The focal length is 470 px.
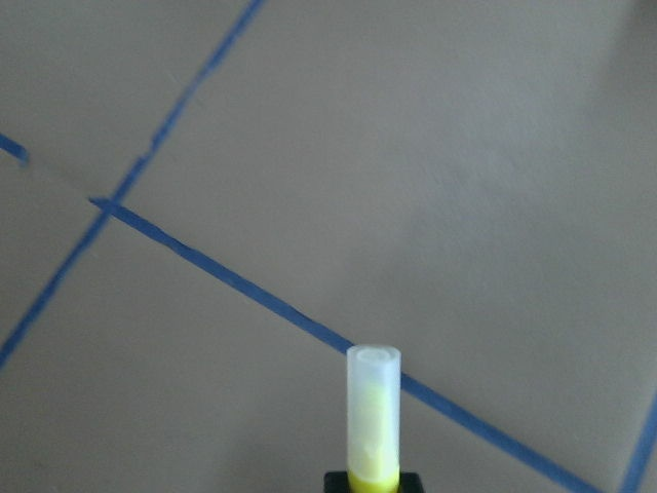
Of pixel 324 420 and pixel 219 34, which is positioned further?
pixel 219 34

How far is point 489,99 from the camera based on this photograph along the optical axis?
377 millimetres

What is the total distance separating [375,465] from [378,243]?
0.228 metres

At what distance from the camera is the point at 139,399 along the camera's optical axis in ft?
1.069

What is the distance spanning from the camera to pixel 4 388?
13.06 inches

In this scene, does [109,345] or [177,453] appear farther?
[109,345]

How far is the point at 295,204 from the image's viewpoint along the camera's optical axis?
36.0cm

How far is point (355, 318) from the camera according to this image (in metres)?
0.334

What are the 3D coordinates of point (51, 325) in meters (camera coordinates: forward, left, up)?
(0.343, 0.201, -0.058)

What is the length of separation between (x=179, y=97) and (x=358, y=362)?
1.081ft

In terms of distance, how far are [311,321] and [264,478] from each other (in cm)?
10.5

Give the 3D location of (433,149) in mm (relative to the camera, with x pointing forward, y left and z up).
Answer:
(367, -80, 74)

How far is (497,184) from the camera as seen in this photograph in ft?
1.171

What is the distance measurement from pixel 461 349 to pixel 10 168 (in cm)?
37.5

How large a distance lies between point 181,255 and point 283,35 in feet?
0.673

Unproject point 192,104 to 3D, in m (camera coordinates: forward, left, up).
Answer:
(0.390, 0.113, 0.115)

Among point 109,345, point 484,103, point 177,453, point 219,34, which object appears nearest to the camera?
point 177,453

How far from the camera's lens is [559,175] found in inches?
14.03

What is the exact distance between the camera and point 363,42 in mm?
398

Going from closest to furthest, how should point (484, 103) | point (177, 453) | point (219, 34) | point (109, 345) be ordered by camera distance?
point (177, 453), point (109, 345), point (484, 103), point (219, 34)

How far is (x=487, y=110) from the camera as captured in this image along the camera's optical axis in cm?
37.5

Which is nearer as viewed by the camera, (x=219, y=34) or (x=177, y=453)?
(x=177, y=453)

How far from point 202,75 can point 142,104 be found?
0.055 meters
